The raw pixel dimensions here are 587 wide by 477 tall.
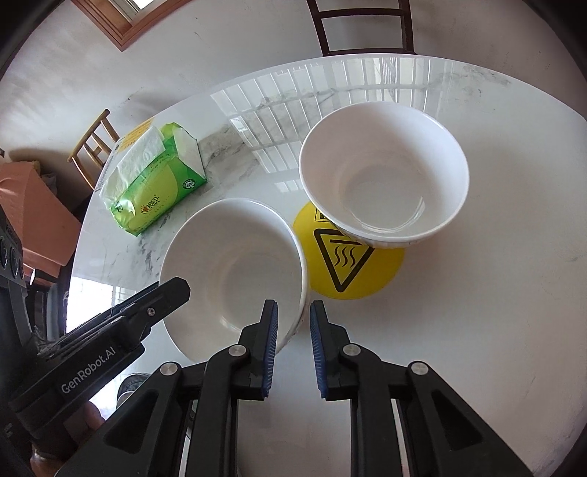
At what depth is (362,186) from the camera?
0.181m

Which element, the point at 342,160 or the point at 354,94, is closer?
the point at 342,160

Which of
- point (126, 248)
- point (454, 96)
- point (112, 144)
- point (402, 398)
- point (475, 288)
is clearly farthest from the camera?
point (112, 144)

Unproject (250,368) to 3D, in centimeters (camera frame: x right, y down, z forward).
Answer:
(-1.5, 4.3, 7.3)

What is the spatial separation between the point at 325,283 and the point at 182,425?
0.470 feet

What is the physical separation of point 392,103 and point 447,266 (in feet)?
0.441

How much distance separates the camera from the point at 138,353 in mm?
73

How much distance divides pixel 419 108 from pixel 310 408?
325mm

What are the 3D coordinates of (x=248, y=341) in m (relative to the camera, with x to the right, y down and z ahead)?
(-0.019, 0.038, 0.088)

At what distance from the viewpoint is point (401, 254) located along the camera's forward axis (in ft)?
0.539

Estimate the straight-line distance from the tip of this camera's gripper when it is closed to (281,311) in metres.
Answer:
0.050

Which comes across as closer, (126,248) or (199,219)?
(199,219)

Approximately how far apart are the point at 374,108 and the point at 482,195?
0.129m

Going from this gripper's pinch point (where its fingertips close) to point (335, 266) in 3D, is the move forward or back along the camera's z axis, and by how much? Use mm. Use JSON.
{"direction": "forward", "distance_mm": 49}

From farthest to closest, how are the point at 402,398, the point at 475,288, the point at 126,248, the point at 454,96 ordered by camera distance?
the point at 126,248 > the point at 454,96 > the point at 475,288 > the point at 402,398

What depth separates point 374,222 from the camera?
16.9cm

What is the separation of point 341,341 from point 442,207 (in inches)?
4.62

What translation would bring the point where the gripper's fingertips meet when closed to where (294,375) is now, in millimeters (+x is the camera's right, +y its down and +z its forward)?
(1, 64, 32)

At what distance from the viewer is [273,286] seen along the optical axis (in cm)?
18.5

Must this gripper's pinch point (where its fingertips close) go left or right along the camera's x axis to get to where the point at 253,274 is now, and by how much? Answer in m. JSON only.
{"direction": "left", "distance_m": 0.034}

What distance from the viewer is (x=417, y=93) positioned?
7.99 inches

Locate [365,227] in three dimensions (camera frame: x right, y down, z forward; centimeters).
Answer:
(5.6, -1.7, 16.8)

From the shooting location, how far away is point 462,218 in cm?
15.5

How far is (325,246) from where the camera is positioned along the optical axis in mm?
185

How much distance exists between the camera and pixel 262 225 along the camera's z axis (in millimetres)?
160

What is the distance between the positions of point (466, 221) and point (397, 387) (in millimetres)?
163

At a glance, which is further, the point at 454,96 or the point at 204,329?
the point at 454,96
